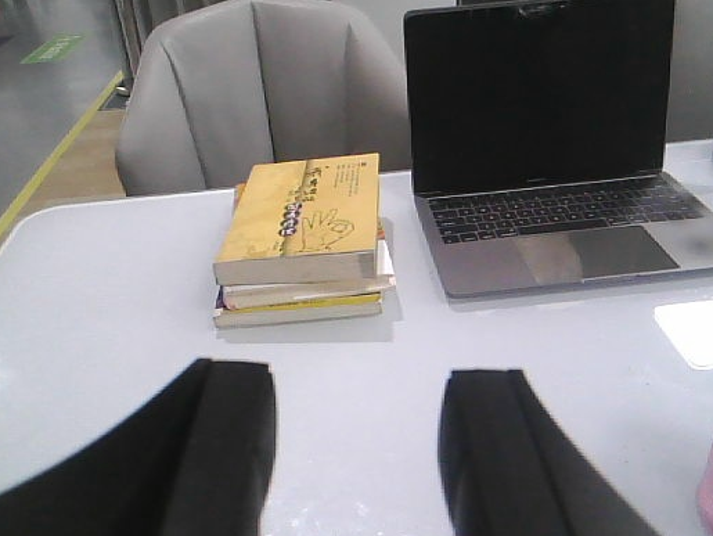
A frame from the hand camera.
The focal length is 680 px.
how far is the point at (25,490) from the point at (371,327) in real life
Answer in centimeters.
53.4
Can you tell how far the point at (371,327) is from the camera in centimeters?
60.7
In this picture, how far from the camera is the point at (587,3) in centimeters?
72.4
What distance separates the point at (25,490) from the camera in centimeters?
7.6
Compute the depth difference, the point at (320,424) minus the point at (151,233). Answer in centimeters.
-27.3
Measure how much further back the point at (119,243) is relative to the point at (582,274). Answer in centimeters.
13.5
